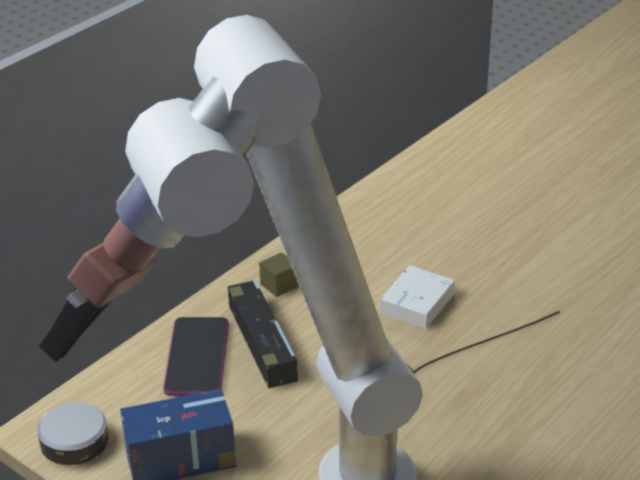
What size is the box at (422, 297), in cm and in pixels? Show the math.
Actual size ~ 7.8 cm
Opposite edges: (390, 287), (443, 305)
Size in pixels = sqrt((443 - 390)**2 + (305 - 287)**2) = 56 px
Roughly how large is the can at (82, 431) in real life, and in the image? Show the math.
Actual size ~ 8.3 cm
Opposite edges: (39, 440), (107, 427)
Size in pixels = sqrt((107 - 39)**2 + (440 - 427)**2) = 69 px
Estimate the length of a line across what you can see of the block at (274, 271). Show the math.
Actual size ~ 5.6 cm
Opposite edges: (268, 258), (284, 293)
Size in pixels = sqrt((284 - 268)**2 + (293 - 258)**2) = 38 px
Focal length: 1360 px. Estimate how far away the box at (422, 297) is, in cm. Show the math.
Depth = focal length * actual size / size in pixels = 1360 * 7.8 / 56 = 189.4 cm
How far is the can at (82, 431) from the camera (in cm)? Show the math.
Depth = focal length * actual size / size in pixels = 1360 * 8.3 / 69 = 163.6 cm
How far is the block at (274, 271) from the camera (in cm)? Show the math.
Depth = focal length * actual size / size in pixels = 1360 * 5.6 / 38 = 200.4 cm
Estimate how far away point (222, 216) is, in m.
1.19
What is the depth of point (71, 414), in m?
1.69
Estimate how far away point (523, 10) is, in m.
4.53
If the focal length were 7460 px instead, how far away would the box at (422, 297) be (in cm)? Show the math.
Depth = focal length * actual size / size in pixels = 7460 * 7.8 / 56 = 1039.1 cm
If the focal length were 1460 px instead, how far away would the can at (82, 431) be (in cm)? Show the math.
Depth = focal length * actual size / size in pixels = 1460 * 8.3 / 69 = 175.6 cm
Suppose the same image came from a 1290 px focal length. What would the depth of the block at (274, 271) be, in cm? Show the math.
Depth = focal length * actual size / size in pixels = 1290 * 5.6 / 38 = 190.1 cm
